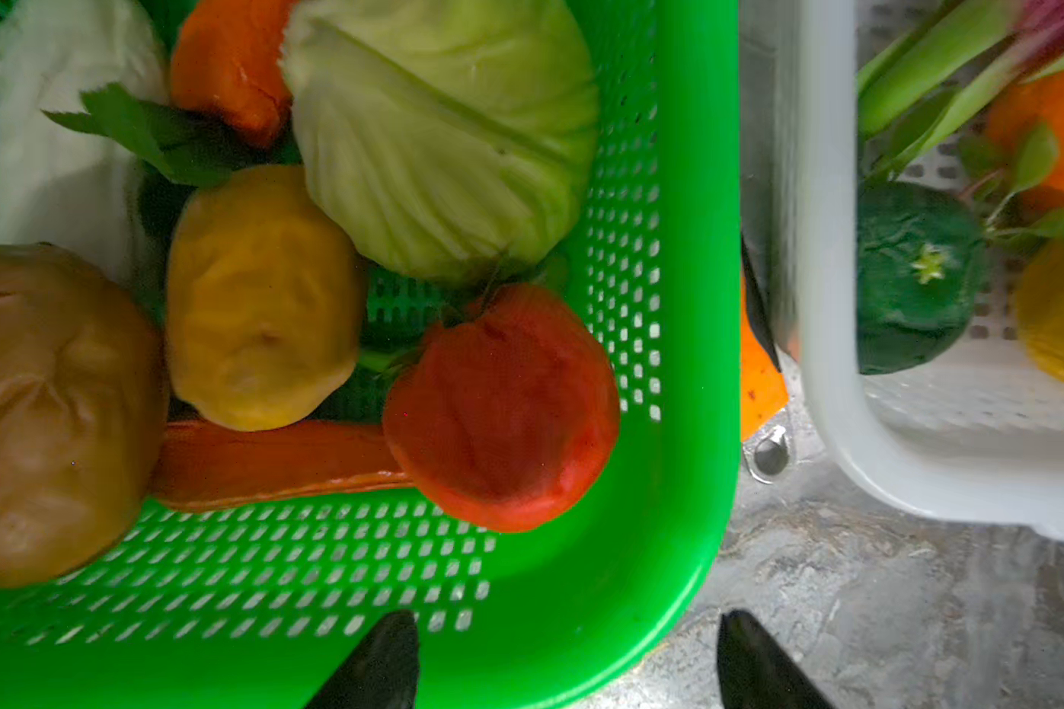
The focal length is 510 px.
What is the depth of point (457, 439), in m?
0.13
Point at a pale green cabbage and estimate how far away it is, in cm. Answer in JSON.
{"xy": [439, 74], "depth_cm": 13.1}
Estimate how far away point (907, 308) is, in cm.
16.7
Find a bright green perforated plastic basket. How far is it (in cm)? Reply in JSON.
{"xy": [185, 642], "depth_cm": 13.4}
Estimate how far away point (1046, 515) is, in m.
0.12
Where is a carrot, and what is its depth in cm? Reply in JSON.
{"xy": [225, 81], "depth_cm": 16.9}
